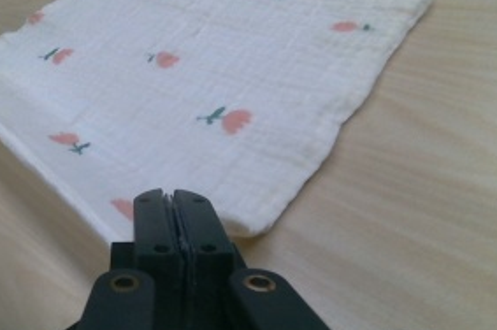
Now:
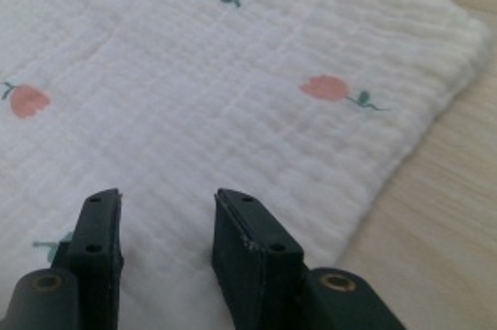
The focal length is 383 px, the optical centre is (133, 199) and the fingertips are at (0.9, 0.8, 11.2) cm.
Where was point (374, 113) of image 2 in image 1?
[374, 32]
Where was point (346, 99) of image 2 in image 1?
[356, 30]
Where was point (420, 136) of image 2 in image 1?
[402, 38]
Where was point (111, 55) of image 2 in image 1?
[209, 32]
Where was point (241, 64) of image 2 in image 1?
[290, 24]
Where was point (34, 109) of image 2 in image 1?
[171, 63]
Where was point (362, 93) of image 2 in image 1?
[365, 25]
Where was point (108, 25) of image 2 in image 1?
[202, 18]
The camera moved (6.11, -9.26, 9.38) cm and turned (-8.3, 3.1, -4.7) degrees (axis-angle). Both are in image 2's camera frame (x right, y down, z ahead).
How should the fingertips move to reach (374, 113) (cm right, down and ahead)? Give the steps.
In image 1: (374, 32)
Lens distortion: small
With the camera's turn undone = (374, 32) rotated by (8.3, -3.1, 4.7) degrees = (378, -11)
Shift in y = -11 − 113 = -124 px
Pixels from centre = -11 − 199 = -210 px
Depth = (focal length × move down − pixels from centre × move ahead) ÷ shift = (383 × (-9.26) − (-210) × 9.38) ÷ (-124) = (-3546.58 − (-1969.8)) ÷ (-124) = -1576.78 ÷ (-124) = 12.7 cm
Right of the camera = (x − centre x) × depth ÷ focal length = (374 − 133) × 12.7 ÷ 383 = 8.0 cm
Down from the camera = (y − centre y) × depth ÷ focal length = (113 − 199) × 12.7 ÷ 383 = -2.9 cm
Offset = (right, down, depth) − fingertips = (8.0, -2.9, 12.7) − (0.9, 0.8, 11.2) = (7.1, -3.7, 1.5) cm
Between the fingers? no
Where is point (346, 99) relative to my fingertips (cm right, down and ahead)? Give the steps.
In image 1: (356, 30)
Lens distortion: small
With the camera's turn undone = (356, 30) rotated by (8.3, -3.1, 4.7) degrees = (360, -15)
Shift in y = -15 − 99 = -114 px
Pixels from centre = -15 − 199 = -214 px
Depth = (focal length × move down − pixels from centre × move ahead) ÷ shift = (383 × (-9.26) − (-214) × 9.38) ÷ (-114) = (-3546.58 − (-2007.32)) ÷ (-114) = -1539.26 ÷ (-114) = 13.5 cm
Right of the camera = (x − centre x) × depth ÷ focal length = (346 − 133) × 13.5 ÷ 383 = 7.5 cm
Down from the camera = (y − centre y) × depth ÷ focal length = (99 − 199) × 13.5 ÷ 383 = -3.5 cm
Offset = (right, down, depth) − fingertips = (7.5, -3.5, 13.5) − (0.9, 0.8, 11.2) = (6.6, -4.3, 2.3) cm
Between the fingers? no
